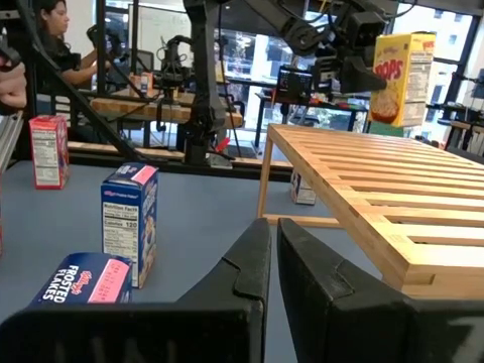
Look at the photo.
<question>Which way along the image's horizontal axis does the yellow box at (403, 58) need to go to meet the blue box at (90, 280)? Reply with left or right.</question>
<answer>Left.</answer>
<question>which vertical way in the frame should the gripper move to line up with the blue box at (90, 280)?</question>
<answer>Down.</answer>
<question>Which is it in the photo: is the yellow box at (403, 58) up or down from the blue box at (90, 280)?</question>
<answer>Up.</answer>
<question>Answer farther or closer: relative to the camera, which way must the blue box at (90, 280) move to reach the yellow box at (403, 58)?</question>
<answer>Farther.</answer>
